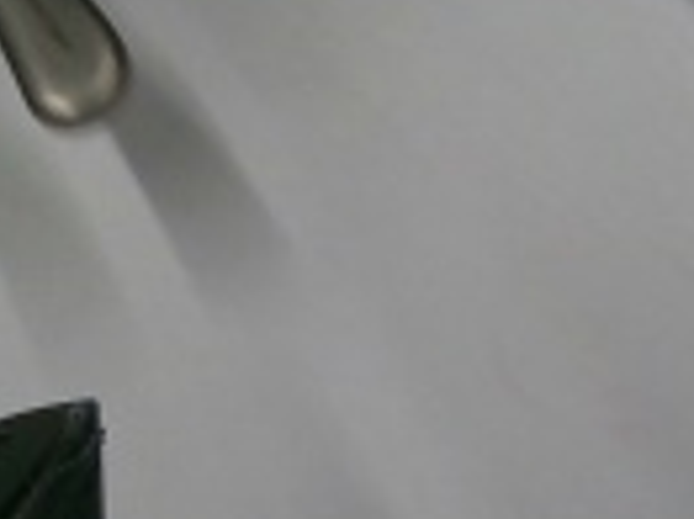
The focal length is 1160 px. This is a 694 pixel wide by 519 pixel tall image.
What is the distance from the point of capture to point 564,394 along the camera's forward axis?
0.185m

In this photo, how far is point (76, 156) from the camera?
231 mm

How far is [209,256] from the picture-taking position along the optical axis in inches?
8.34

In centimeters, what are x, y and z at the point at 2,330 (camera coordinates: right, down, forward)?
(-6.1, 1.3, 20.6)

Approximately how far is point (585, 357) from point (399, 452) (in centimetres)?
3.5

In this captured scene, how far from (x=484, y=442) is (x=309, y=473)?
28 millimetres

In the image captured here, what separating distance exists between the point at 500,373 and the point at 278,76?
0.084m

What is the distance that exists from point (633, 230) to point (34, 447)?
14.1 centimetres

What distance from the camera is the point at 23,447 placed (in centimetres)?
8.7

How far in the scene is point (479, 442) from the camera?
0.182 meters

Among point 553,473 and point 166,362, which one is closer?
point 553,473

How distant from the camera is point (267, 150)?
22.7 cm

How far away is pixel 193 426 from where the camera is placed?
18.9 cm

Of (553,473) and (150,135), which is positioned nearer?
(553,473)

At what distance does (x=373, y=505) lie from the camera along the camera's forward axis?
177 millimetres

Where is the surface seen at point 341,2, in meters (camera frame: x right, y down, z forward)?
(-0.001, -0.054, 0.252)

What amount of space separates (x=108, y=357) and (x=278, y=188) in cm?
4.6

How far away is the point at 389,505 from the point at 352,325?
0.116 feet

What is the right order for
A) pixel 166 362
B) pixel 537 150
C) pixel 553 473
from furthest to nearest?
pixel 537 150 > pixel 166 362 > pixel 553 473

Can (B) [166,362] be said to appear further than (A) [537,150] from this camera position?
No

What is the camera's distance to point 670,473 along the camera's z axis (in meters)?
0.175

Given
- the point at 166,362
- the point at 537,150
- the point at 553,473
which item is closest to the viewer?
the point at 553,473

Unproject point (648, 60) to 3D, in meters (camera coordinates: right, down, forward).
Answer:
(0.060, -0.039, 0.231)
